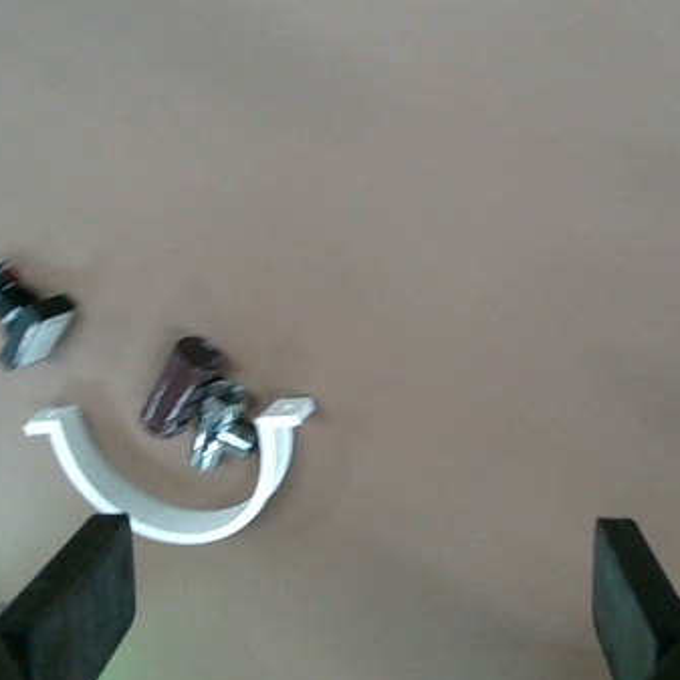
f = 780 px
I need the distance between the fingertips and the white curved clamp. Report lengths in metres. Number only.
0.401
